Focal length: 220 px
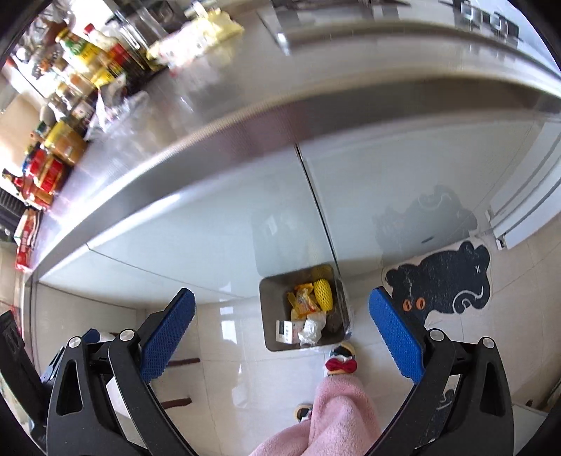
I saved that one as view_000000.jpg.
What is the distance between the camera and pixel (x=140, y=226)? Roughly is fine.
233 mm
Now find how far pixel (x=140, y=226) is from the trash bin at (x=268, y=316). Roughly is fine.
395 mm
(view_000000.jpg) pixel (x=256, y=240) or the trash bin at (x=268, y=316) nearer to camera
pixel (x=256, y=240)
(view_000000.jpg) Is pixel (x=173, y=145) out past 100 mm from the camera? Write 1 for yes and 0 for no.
1
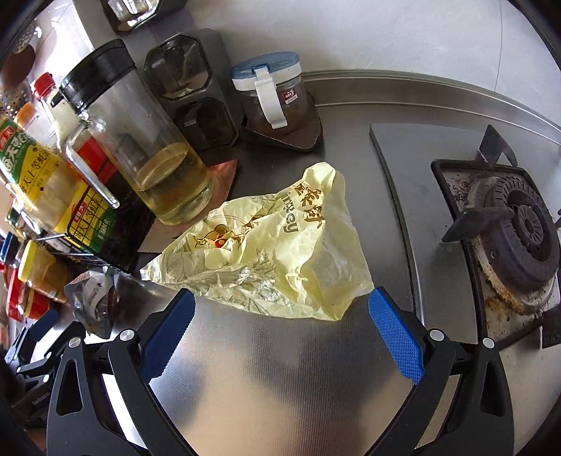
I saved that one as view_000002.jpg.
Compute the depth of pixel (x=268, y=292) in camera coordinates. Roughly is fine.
118 mm
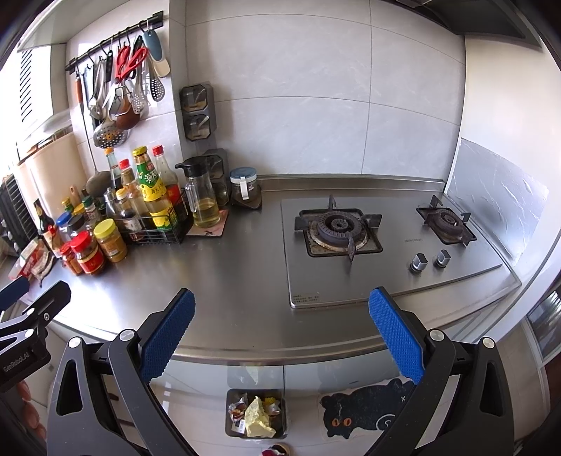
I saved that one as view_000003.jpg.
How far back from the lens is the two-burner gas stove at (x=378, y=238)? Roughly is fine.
528 mm
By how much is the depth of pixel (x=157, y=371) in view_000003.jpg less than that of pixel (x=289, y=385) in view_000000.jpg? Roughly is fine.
652 mm
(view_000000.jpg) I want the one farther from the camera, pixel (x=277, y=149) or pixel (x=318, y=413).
pixel (x=318, y=413)
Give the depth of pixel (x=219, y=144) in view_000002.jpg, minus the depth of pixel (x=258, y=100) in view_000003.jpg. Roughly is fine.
-313 mm
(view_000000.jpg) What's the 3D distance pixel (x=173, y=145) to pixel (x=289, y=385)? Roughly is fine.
916 mm
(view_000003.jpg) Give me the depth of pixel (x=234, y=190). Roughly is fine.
652 mm
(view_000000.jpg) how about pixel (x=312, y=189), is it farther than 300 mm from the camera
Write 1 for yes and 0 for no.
0
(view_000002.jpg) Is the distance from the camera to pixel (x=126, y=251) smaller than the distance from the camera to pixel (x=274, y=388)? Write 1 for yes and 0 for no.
0
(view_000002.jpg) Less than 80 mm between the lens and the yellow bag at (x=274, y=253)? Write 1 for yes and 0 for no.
0
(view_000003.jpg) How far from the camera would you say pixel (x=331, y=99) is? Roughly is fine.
585 mm
